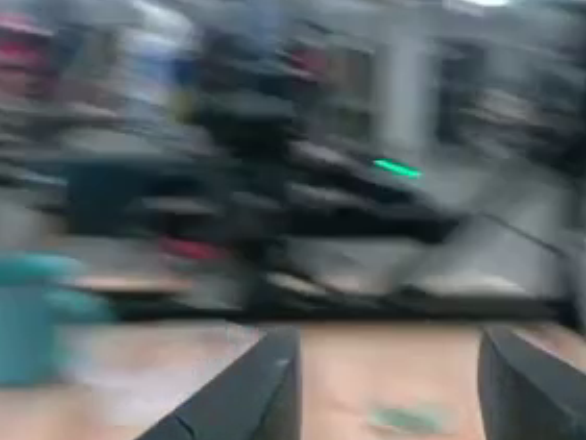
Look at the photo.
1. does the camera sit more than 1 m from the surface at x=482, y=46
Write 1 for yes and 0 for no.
1
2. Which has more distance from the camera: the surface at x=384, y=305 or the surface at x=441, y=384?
The surface at x=384, y=305.
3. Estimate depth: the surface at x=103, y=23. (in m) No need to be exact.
About 3.1 m.
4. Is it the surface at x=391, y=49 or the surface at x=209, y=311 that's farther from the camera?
The surface at x=391, y=49.
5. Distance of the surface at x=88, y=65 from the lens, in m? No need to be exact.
About 3.2 m.
